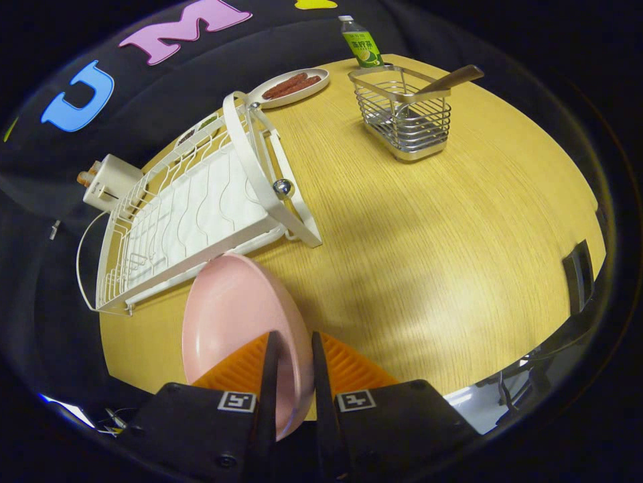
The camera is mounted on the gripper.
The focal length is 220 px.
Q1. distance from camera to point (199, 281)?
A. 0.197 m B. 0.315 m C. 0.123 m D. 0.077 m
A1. A

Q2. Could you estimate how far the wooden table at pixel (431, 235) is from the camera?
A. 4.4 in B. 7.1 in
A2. B

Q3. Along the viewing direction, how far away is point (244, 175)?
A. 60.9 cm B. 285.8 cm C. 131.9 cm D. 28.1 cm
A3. D

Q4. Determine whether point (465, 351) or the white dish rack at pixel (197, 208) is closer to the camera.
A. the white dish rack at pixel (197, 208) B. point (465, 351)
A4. B

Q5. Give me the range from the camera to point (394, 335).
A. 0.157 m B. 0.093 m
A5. A

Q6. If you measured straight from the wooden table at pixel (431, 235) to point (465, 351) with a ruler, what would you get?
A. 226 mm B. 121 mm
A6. B

